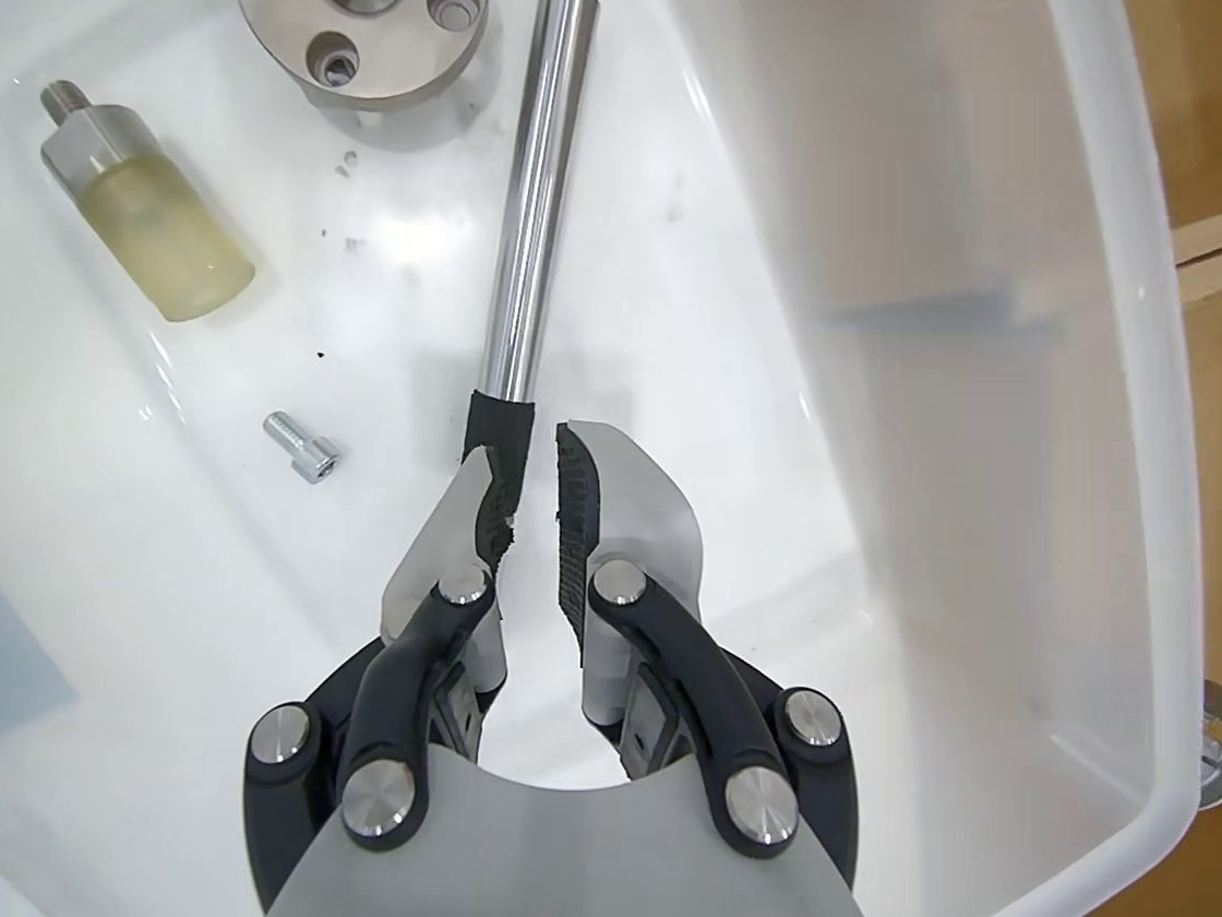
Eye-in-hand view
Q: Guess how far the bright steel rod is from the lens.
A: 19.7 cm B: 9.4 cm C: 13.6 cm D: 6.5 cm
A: C
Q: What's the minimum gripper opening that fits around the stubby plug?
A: 2.5 cm
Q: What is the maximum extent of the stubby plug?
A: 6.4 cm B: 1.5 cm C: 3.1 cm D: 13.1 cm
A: A
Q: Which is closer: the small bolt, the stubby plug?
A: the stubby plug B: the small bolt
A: A
